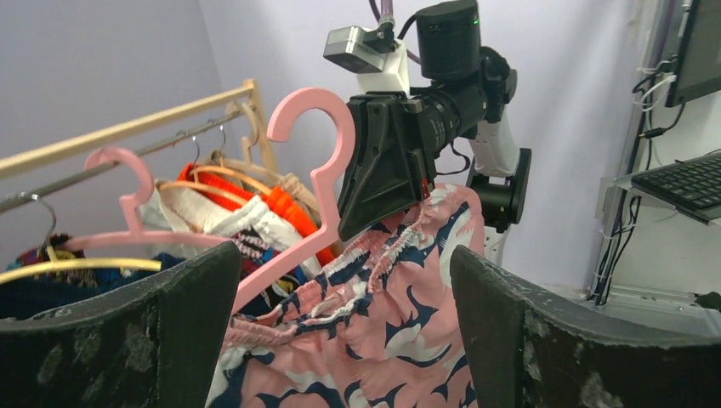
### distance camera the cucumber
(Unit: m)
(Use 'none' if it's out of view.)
none

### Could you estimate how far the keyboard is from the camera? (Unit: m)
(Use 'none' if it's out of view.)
0.670m

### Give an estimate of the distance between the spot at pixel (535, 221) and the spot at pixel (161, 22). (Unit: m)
1.021m

